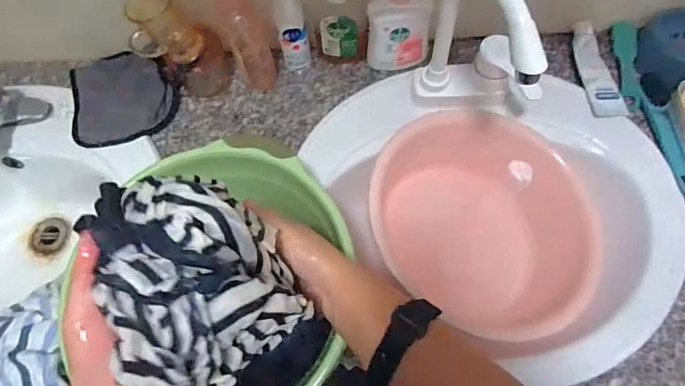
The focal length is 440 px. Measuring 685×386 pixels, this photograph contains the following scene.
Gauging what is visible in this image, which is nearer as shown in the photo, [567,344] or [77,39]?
[567,344]

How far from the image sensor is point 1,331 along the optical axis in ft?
1.703

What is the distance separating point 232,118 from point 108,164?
0.641ft

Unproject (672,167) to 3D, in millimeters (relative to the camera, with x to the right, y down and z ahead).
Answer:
(463, -37, 621)

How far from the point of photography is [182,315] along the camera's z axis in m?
0.280

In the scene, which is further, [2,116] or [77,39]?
[77,39]

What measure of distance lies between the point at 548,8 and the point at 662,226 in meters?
0.360

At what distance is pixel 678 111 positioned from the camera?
2.068ft

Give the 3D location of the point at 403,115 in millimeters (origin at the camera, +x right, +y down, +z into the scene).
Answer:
(96, -124, 695)

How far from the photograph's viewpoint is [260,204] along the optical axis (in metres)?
0.525

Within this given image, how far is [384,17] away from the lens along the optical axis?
62.7cm

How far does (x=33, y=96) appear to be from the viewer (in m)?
0.696

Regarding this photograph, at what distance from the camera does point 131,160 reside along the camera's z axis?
67.1 cm

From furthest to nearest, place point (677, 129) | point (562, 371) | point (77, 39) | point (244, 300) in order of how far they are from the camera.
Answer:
point (77, 39), point (677, 129), point (562, 371), point (244, 300)

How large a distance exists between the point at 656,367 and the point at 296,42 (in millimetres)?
635

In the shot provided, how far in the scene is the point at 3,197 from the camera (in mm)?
722

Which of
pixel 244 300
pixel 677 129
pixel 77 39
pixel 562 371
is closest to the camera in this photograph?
pixel 244 300

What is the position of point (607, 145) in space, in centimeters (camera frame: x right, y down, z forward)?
(38.4, -6.9, 64.0)

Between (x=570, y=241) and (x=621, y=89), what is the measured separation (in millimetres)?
264

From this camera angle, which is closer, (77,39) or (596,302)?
(596,302)

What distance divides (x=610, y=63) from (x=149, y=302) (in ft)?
2.420

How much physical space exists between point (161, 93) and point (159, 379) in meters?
0.530

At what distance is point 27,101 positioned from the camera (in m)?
0.693
